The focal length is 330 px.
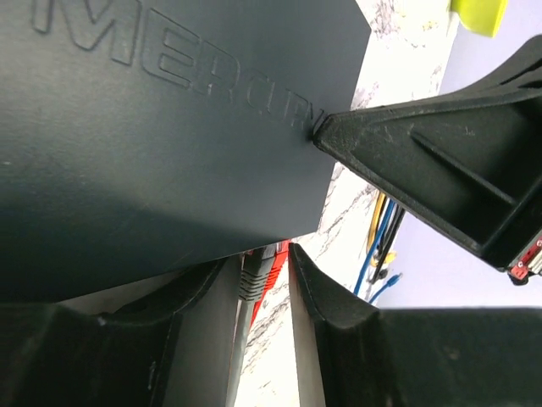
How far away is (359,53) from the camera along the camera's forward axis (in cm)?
14.7

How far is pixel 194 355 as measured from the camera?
7.9cm

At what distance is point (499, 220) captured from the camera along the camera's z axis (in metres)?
0.130

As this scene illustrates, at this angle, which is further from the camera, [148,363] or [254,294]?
[254,294]

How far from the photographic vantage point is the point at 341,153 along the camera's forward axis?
4.94 inches

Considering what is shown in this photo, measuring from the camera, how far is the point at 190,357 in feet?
0.251

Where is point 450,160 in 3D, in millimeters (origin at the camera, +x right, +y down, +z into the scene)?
(69, -18, 128)

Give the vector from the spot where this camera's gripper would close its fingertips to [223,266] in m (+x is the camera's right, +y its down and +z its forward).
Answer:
(-0.011, 0.002, -0.034)

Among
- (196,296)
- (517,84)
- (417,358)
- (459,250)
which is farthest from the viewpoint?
(459,250)

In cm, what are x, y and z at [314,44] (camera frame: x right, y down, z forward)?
(1.4, -5.4, 11.0)

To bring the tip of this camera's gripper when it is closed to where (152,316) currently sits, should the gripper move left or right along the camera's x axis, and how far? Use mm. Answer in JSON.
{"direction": "left", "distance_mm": 18}

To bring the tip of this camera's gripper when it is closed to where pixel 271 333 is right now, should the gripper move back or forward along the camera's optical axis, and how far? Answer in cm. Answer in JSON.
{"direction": "forward", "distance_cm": 7.9}

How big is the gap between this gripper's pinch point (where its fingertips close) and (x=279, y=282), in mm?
72

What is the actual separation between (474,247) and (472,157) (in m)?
0.036

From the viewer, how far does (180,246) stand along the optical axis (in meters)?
0.085

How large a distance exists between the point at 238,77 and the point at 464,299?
2.314ft

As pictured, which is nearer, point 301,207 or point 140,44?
point 140,44

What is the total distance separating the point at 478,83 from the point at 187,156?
14.2 cm

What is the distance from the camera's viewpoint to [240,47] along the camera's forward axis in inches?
3.19

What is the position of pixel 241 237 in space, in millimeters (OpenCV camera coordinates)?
(-10, 10, 109)

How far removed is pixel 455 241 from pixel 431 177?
2.8cm

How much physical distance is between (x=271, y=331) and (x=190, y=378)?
16.0 cm

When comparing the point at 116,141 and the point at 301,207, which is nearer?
the point at 116,141

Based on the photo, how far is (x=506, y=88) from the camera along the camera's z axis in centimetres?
12.7

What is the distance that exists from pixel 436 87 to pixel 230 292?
0.536 m

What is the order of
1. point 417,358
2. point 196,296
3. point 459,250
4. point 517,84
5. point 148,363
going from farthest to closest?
1. point 459,250
2. point 517,84
3. point 196,296
4. point 148,363
5. point 417,358

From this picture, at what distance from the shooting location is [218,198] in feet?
0.299
